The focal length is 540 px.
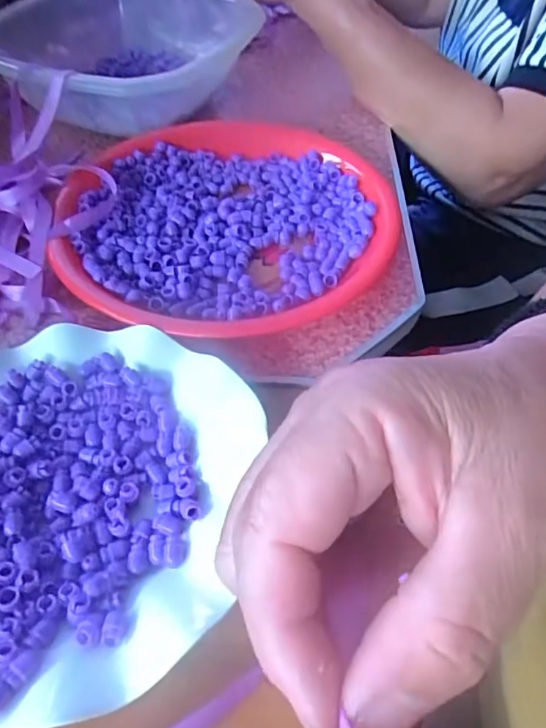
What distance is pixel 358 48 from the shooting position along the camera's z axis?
1.481 feet

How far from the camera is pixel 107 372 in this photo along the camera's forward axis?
0.286m

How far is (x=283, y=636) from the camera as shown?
0.106 meters

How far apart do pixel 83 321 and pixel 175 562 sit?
170mm

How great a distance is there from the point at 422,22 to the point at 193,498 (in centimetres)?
82.1

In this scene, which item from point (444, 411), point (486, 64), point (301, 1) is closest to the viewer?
point (444, 411)

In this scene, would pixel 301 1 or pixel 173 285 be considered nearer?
pixel 173 285

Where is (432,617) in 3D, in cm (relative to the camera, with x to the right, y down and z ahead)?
(3.1, 5.0, 10.6)

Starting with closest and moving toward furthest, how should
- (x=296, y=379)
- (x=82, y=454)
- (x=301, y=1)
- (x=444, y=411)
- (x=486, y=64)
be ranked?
(x=444, y=411)
(x=82, y=454)
(x=296, y=379)
(x=301, y=1)
(x=486, y=64)

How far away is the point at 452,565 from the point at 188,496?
6.10 inches

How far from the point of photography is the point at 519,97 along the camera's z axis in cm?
44.2

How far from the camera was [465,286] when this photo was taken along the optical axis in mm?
657

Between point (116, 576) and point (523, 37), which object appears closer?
point (116, 576)

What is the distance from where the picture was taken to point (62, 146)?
1.548 ft

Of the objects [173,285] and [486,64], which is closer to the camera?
[173,285]

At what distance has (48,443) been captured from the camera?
0.265 m

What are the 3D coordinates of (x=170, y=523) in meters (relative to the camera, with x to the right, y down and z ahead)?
(-0.045, 0.070, 0.240)

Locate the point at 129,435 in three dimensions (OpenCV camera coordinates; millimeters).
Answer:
(-72, 36, 271)

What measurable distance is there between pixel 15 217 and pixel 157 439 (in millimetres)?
211

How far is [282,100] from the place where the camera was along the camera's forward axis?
0.528 metres

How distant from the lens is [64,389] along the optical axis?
28.0 centimetres

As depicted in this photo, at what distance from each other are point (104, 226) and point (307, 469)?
0.298 m

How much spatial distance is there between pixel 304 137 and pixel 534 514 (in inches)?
15.05
